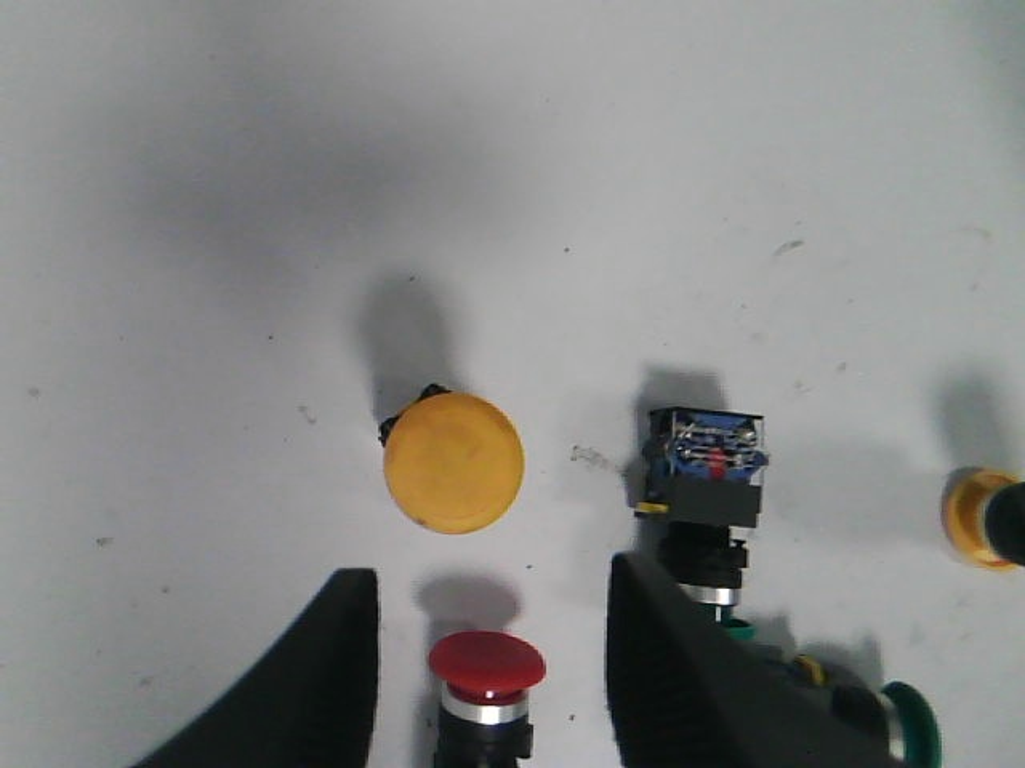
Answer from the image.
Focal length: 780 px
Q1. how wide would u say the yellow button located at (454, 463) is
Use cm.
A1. It measures about 4.0 cm.

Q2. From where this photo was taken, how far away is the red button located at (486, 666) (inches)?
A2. Estimated at 10.1 in.

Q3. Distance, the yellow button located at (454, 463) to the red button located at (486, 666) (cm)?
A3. Close to 8.6 cm.

